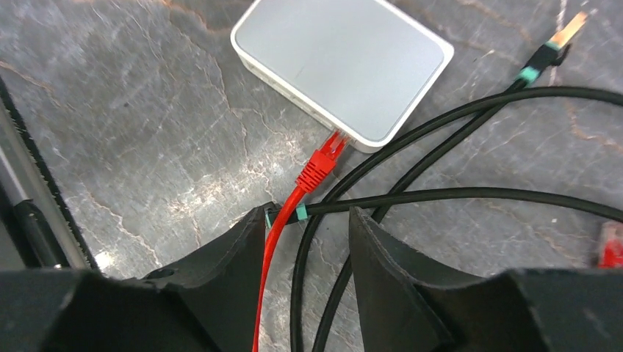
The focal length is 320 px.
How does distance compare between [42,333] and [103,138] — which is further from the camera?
[103,138]

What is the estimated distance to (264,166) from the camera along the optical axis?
19.2 centimetres

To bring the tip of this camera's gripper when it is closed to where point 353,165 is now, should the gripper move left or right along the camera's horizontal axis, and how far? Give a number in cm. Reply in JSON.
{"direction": "right", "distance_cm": 2.7}

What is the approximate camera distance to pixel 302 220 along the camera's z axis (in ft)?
0.622

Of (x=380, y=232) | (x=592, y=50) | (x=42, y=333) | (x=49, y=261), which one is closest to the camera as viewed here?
(x=42, y=333)

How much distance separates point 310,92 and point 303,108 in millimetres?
20

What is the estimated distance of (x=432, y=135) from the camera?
0.186m

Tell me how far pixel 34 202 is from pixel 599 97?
0.347m

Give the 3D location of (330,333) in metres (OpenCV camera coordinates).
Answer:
(0.012, 0.092, 0.186)

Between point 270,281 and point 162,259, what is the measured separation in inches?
2.71

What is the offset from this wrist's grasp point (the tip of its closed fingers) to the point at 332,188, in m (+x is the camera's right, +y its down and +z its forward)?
(0.014, -0.010, 0.038)

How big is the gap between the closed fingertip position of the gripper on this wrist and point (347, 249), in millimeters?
51

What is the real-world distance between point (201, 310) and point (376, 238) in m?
0.060

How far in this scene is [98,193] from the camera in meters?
0.200

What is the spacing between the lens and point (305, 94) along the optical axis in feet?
0.546

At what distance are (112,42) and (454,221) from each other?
0.240 m

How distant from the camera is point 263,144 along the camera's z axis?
0.633 ft

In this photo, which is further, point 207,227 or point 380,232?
point 207,227

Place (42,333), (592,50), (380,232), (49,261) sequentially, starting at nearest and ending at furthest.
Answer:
1. (42,333)
2. (380,232)
3. (592,50)
4. (49,261)

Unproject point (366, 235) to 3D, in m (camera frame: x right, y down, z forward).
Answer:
(0.018, 0.019, 0.104)

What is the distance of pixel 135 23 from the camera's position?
20.2 centimetres

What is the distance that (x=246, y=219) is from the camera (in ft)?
0.408

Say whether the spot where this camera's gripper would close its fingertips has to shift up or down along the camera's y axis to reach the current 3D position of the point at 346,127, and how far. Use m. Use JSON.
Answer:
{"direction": "up", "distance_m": 0.043}

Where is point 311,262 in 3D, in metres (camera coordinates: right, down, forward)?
(0.001, 0.051, 0.188)

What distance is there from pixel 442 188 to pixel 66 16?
26.2cm

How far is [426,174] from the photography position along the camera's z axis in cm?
18.5

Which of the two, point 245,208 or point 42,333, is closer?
point 42,333
